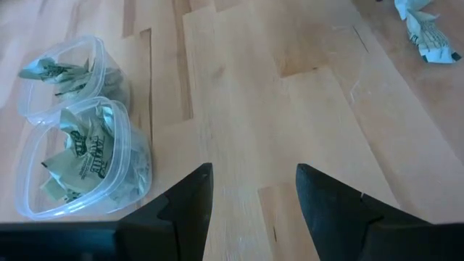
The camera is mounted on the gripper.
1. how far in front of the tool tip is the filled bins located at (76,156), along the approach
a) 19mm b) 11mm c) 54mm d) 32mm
c
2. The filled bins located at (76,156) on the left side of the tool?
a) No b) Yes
b
